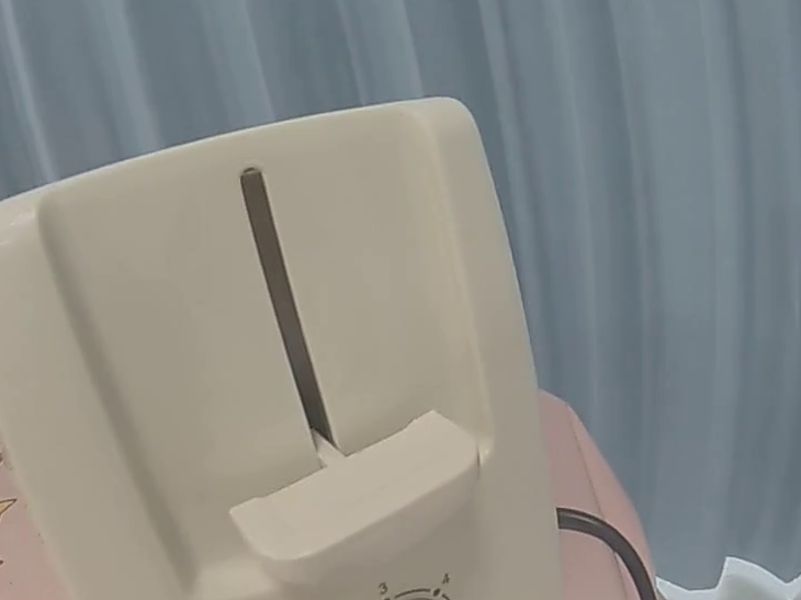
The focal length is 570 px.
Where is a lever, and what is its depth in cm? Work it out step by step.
Location: (357, 505)
Endpoints: (256, 557), (478, 452)
Size in the image = sqrt((478 - 256)^2 + (557 - 452)^2) = 246 px
Real size ≈ 4.8 cm
Distance from the camera = focal length * real size / size in the image = 570 * 4.8 / 246 = 11.1 cm
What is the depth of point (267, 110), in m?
0.748
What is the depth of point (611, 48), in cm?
67.5
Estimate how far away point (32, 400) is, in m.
0.090
